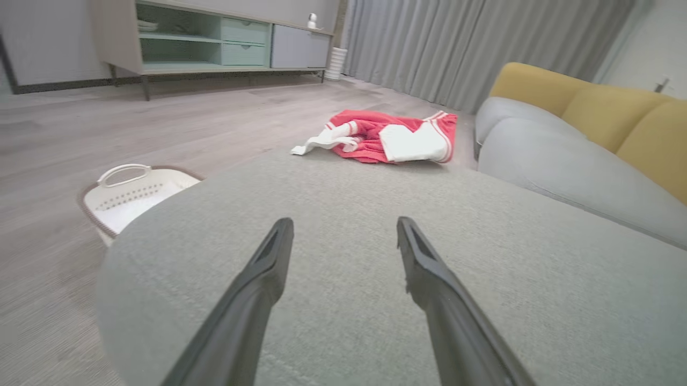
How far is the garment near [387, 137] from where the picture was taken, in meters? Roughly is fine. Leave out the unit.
0.41
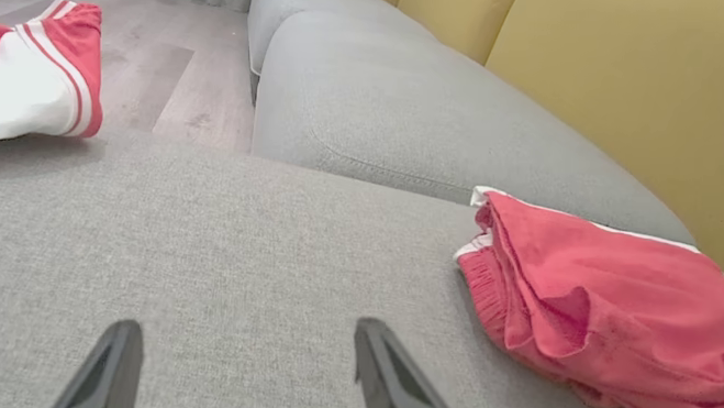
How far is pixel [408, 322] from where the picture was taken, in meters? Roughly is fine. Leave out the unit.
0.27
